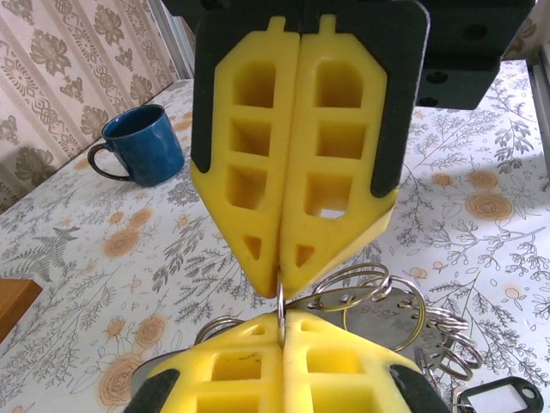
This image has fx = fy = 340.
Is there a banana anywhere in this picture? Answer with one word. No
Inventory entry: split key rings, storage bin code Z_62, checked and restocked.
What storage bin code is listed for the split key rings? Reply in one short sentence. The storage bin code is Z_62.
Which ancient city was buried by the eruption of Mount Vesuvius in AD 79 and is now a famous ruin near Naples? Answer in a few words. Pompeii
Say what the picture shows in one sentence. The picture shows yellow and black gripper fingers closed around a thin metal ring above a table with a floral cover, where more rings and a blue mug can be seen.
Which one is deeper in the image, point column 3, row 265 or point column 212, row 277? point column 3, row 265
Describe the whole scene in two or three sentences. Yellow and black gripper fingers meet over a table with a floral cover, with a thin metal ring where their tips come together. Behind and below the fingertips are more metal rings and a flat, shiny metal object. A blue mug stands to the left, near a wall with patterned wallpaper.
